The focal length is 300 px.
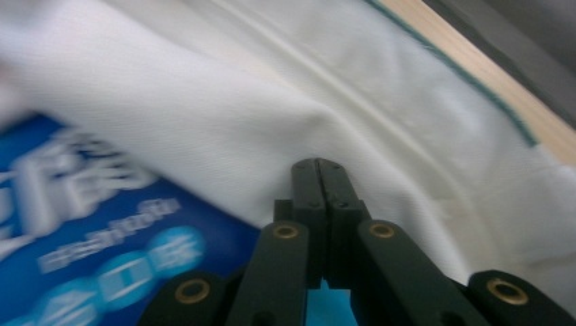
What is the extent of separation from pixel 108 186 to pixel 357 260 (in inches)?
3.28

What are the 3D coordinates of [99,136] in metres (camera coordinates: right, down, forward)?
(-0.056, -0.008, 0.087)

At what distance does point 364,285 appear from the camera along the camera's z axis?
6.6 centimetres

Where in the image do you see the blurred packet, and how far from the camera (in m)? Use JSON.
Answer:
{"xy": [102, 238], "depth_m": 0.090}

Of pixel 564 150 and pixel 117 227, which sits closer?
pixel 117 227

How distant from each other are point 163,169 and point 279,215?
37 mm

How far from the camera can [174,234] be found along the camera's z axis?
0.311ft

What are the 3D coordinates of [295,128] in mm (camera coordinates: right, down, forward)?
(3, -13, 108)

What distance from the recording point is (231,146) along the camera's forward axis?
3.71 inches

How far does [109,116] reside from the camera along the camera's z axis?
0.084 metres

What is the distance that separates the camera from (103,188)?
9.8 centimetres

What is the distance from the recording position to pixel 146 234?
9.3cm

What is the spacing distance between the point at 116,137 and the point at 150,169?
1.3 cm

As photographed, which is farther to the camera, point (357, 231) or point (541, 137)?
point (541, 137)

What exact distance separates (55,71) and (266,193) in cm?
7.0

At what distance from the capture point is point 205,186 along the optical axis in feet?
0.291

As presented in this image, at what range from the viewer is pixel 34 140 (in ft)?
0.347

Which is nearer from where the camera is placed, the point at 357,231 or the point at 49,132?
the point at 357,231
